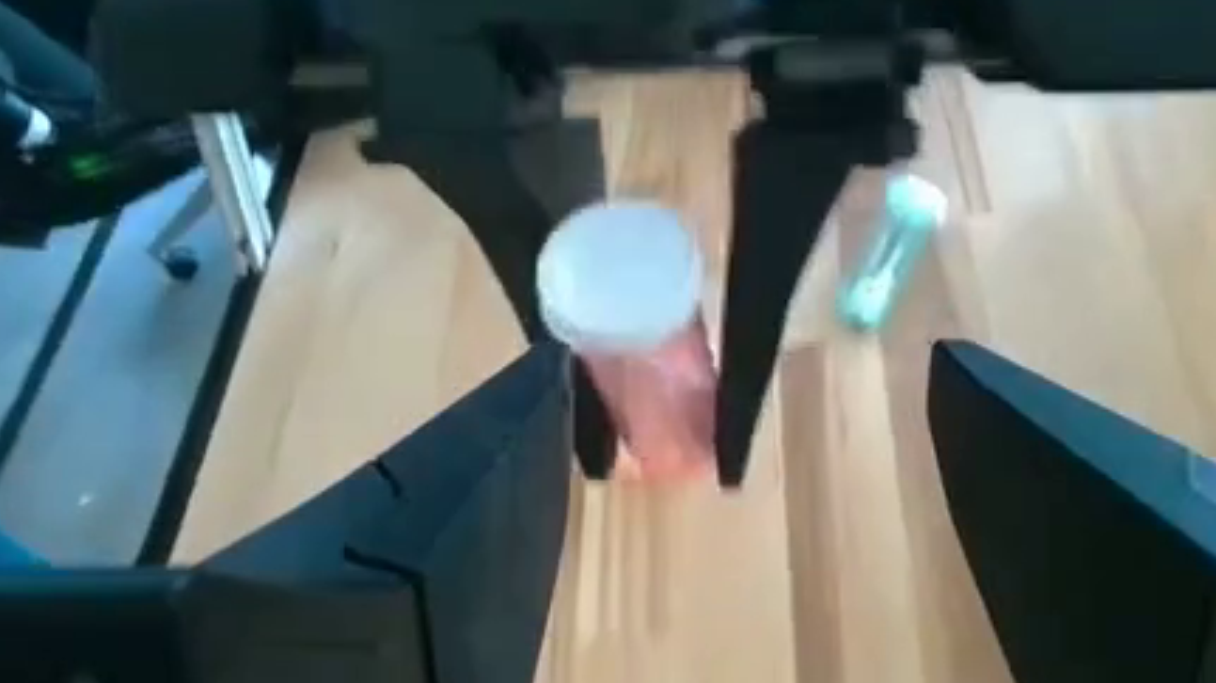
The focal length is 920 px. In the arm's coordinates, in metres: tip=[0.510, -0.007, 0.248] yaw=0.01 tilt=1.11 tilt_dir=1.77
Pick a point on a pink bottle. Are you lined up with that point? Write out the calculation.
Pink bottle: at (624, 348)
Going straight down, the gripper lands: below the image
Error right in the image ~ -0.026 m
Error up in the image ~ 0.019 m
Image right, in the arm's axes = (cos(yaw), sin(yaw)) = (cos(0.01), sin(0.01)) = (1.000, 0.010)
Image up, in the arm's axes = (-sin(yaw), cos(yaw)) = (-0.010, 1.000)
Move = error right * image right + error up * image up = -0.026 * (1.000, 0.010) + 0.019 * (-0.010, 1.000) = (-0.026, 0.019) m
Goal = tip + move = (0.510, -0.007) + (-0.026, 0.019) = (0.484, 0.012) m
Distance to move = sqrt((-0.026)**2 + 0.019**2) = 0.032 m
Lined up (within 0.02 m)? 0.032 >= 0.02, so no
